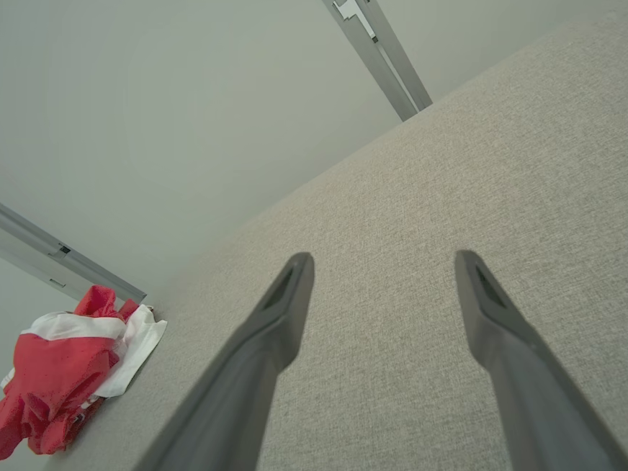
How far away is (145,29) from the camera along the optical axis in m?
0.715

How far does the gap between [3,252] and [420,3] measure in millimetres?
1119

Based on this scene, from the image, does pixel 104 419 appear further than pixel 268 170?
No

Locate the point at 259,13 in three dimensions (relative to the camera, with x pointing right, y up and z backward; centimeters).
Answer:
(-9.8, 40.7, -66.5)

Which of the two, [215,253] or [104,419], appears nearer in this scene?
[104,419]

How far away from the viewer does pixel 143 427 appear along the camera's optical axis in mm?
373

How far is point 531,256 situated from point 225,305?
1.051 ft

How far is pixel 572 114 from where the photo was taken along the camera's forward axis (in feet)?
0.773

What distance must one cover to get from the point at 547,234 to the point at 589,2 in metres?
0.656

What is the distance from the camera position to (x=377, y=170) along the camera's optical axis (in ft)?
1.271

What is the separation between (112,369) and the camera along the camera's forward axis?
45.9 cm

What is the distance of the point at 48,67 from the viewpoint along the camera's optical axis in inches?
31.16

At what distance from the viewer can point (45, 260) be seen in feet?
3.417

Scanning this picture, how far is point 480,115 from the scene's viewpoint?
31.7 cm

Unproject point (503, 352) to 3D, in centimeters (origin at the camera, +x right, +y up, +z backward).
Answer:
(4.0, -2.5, -7.1)

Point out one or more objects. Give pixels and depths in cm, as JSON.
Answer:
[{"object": "garment", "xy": [55, 379], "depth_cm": 42.7}]

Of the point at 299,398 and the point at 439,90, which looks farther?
the point at 439,90

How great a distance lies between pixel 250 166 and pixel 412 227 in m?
0.663
